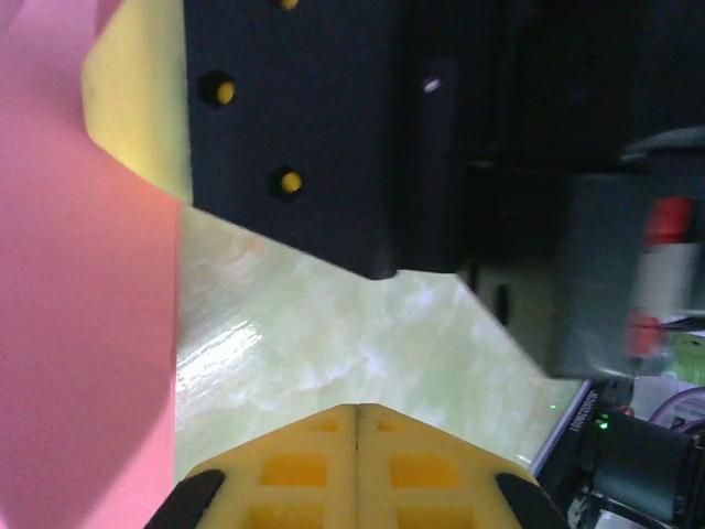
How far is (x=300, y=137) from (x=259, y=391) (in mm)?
89

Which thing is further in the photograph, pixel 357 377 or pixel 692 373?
pixel 692 373

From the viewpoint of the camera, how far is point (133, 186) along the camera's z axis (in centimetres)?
9.9

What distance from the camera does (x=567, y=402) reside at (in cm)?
31.6

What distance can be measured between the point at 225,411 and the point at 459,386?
124mm

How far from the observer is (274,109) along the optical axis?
0.063 metres

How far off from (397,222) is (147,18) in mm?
48

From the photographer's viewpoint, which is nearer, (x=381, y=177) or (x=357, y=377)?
(x=381, y=177)

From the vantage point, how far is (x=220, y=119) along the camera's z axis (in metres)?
0.064

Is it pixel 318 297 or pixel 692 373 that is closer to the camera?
pixel 318 297

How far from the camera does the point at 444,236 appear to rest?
0.072 metres

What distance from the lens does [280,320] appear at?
131mm

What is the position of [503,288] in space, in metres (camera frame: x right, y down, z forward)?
(0.022, 0.003, 0.062)

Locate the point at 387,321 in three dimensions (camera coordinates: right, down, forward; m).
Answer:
(0.013, 0.022, 0.165)

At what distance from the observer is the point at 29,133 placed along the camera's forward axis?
0.084 meters

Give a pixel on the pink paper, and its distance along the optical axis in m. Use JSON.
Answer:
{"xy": [88, 287], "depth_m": 0.095}

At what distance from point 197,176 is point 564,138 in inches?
2.04

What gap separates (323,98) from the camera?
0.062 metres
